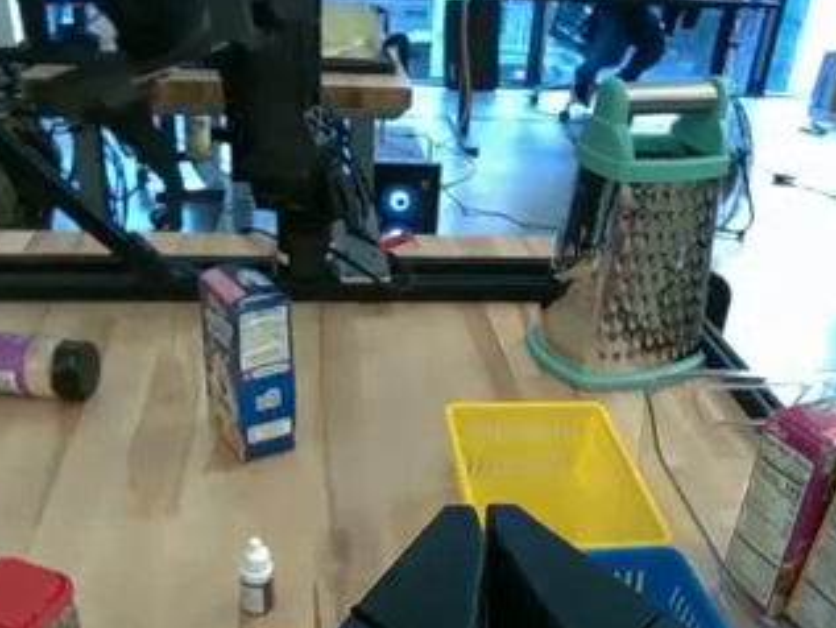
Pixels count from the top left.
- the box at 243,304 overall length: 13.3 cm
